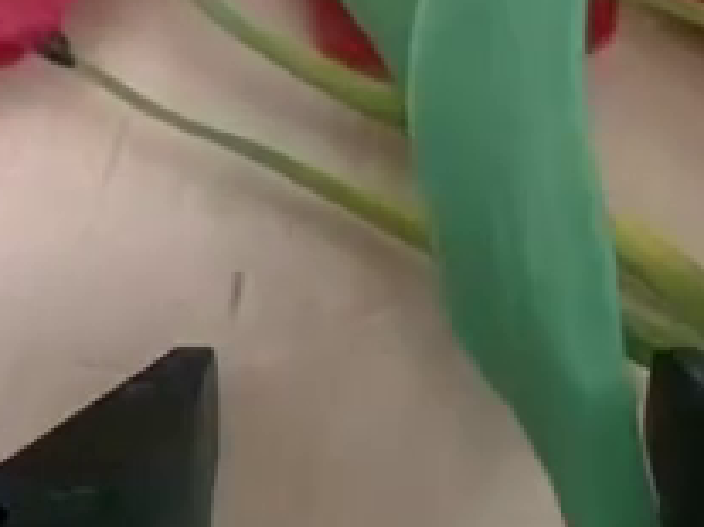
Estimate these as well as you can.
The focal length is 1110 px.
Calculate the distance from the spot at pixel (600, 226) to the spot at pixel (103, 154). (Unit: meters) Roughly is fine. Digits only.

0.05

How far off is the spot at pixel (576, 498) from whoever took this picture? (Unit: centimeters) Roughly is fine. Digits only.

11

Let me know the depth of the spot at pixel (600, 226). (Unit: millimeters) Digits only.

103

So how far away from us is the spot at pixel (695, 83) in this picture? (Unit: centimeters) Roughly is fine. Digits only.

13

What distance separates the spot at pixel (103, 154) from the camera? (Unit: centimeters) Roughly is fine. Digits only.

12

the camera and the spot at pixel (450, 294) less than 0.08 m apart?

no

